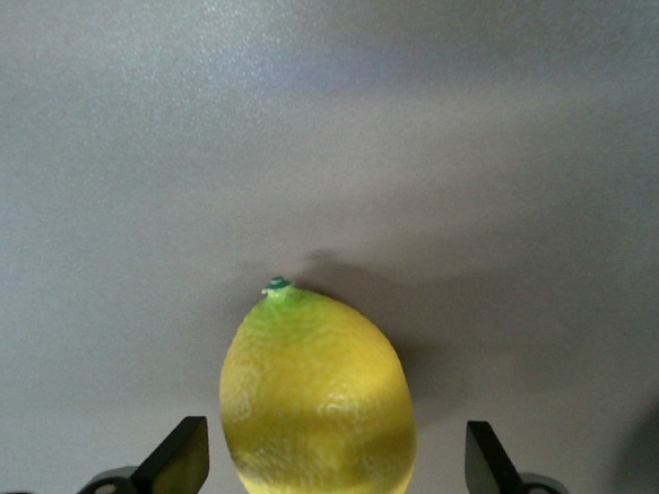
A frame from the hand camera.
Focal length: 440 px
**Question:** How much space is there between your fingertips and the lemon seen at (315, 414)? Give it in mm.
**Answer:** 50 mm

